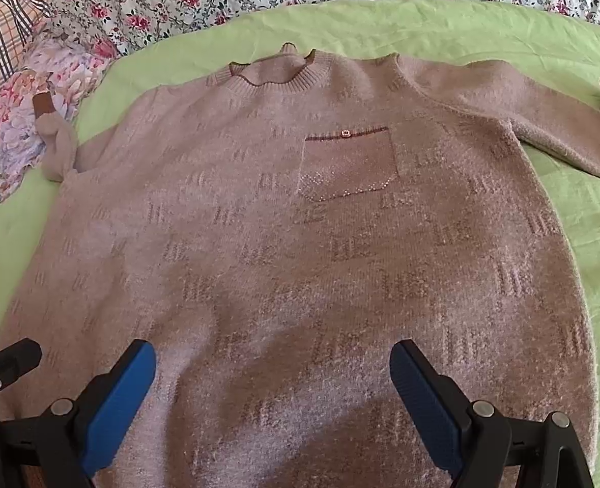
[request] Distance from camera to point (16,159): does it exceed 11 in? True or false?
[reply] true
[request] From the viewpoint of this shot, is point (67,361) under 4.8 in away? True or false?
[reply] false
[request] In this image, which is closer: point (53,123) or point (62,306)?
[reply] point (62,306)
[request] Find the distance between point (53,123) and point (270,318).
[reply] about 21.9 in
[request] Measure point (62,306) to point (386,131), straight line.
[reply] about 11.7 in
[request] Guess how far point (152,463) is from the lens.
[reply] about 4.7 in
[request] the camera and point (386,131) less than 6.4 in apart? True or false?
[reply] false
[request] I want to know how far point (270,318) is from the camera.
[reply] about 6.6 in
